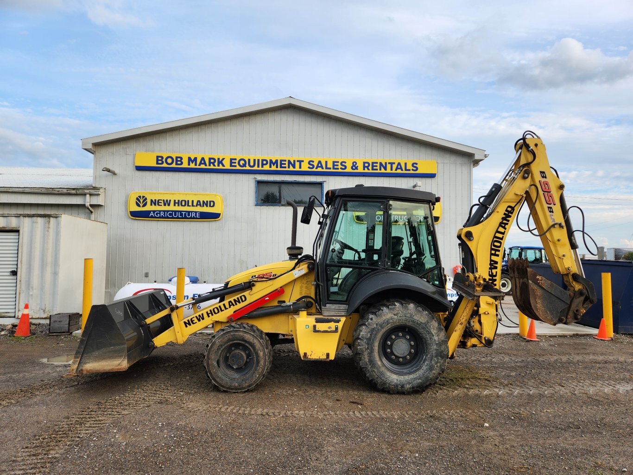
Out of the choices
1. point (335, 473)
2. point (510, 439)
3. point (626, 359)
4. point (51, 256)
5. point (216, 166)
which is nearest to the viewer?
point (335, 473)

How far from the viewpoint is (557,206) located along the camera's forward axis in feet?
19.3

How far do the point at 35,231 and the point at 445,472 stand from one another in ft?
31.8

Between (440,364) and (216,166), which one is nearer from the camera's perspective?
(440,364)

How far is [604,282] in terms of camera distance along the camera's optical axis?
966 cm

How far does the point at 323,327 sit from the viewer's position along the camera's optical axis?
5.38 metres

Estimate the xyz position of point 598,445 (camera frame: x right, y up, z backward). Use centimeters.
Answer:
(254, -188, -397)

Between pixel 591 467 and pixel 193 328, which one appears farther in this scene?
pixel 193 328

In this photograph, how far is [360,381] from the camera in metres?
5.85

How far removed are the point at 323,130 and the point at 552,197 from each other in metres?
7.59

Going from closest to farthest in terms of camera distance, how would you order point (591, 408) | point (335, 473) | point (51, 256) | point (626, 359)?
point (335, 473), point (591, 408), point (626, 359), point (51, 256)

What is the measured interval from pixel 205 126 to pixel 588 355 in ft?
34.2

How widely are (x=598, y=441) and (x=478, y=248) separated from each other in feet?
8.06

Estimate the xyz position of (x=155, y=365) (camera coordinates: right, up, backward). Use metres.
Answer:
(-2.41, -1.92, -6.62)

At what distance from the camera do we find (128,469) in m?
3.50

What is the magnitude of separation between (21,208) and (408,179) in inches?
415

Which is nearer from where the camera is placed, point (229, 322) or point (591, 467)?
point (591, 467)

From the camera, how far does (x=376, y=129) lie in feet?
40.8

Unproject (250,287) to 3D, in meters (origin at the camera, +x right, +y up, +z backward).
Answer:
(-0.87, -0.66, -5.79)

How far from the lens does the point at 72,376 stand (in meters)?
5.25

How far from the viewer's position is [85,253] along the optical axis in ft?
34.6

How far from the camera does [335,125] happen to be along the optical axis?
1246 centimetres

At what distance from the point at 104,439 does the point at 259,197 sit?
877cm
